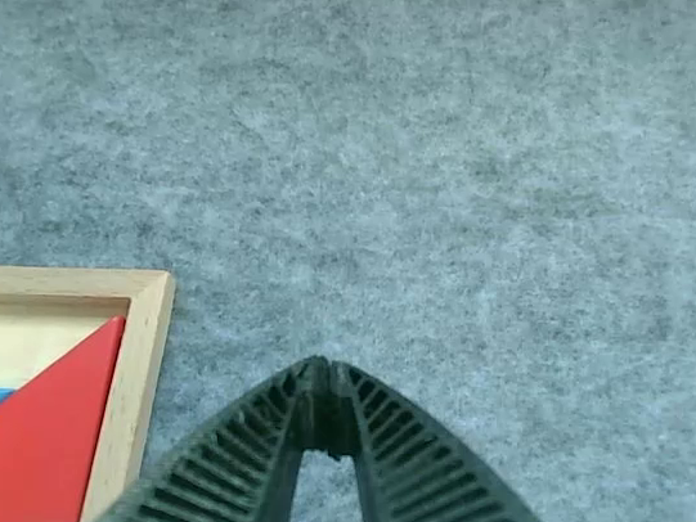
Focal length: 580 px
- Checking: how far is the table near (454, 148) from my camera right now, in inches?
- 8.0 in
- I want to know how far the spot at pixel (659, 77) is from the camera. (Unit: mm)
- 213 mm
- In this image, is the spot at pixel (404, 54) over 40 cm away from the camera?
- no
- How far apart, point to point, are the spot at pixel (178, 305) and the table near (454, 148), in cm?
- 10.7 cm
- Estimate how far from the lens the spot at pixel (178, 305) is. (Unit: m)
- 0.182 m
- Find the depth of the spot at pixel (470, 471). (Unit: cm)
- 8.6 cm
